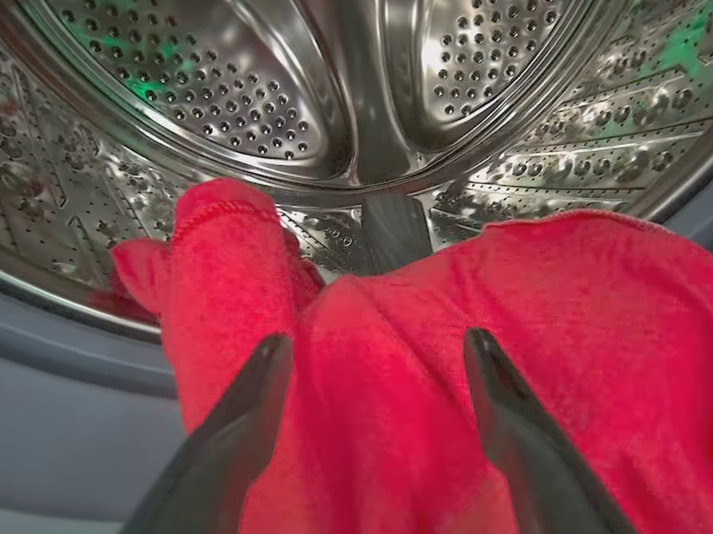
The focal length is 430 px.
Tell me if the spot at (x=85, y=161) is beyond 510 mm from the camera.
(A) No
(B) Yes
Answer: (A)
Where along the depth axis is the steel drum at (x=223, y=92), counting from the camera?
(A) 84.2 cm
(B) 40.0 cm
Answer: (B)
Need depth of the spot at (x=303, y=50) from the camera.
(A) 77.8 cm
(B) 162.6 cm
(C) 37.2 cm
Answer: (C)
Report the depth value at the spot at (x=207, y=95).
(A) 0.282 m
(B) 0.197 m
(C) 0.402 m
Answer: (C)
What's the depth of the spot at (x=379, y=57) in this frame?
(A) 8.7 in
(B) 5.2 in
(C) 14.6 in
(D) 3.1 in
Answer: (C)
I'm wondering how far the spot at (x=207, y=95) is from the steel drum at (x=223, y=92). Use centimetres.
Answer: 1.6 cm.
